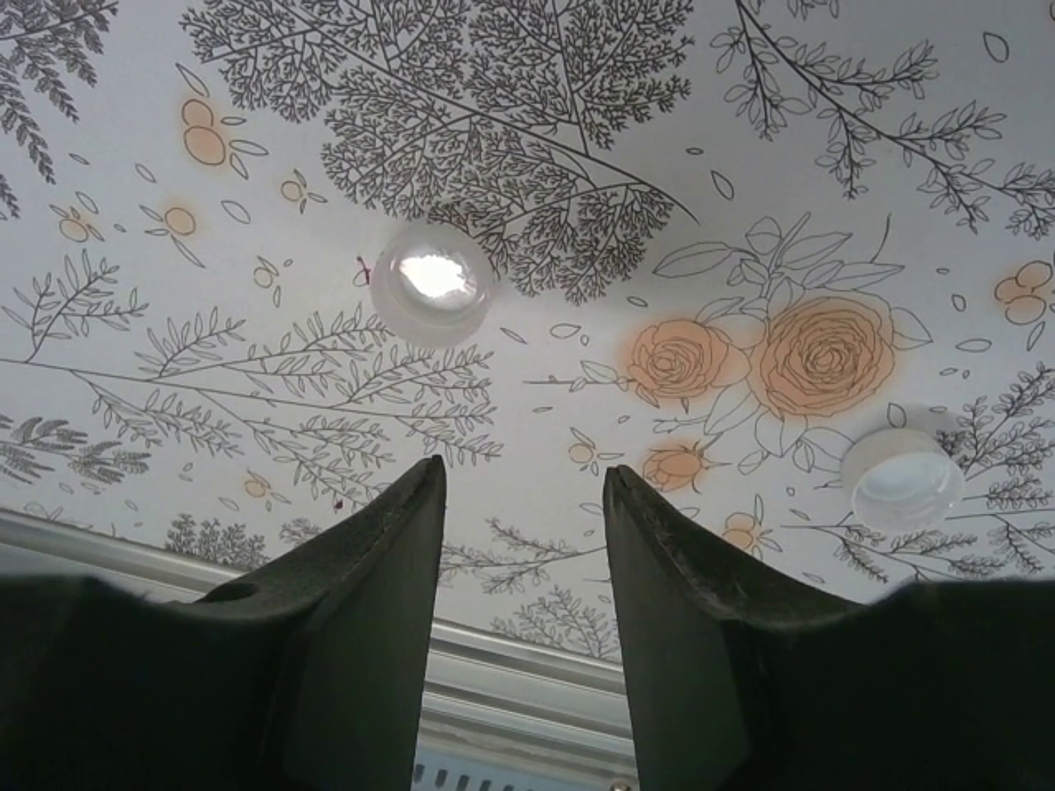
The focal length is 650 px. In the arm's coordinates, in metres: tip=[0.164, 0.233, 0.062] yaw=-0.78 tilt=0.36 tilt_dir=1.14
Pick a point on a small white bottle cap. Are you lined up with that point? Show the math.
Small white bottle cap: at (902, 482)
Spot straight below the gripper: (548, 367)
Offset right in the image: about 0.107 m
Offset up in the image: about -0.027 m
Image right, in the arm's axes = (cos(yaw), sin(yaw)) = (cos(-0.78), sin(-0.78)) = (0.711, -0.703)
Image up, in the arm's axes = (-sin(yaw), cos(yaw)) = (0.703, 0.711)
Move = offset right * image right + offset up * image up = 0.107 * (0.711, -0.703) + (-0.027) * (0.703, 0.711) = (0.057, -0.094) m
Goal = tip + move = (0.164, 0.233) + (0.057, -0.094) = (0.221, 0.139) m
Length of the move = sqrt(0.057^2 + (-0.094)^2) = 0.110 m
Lined up (within 0.02 m)? 0.110 >= 0.02, so no
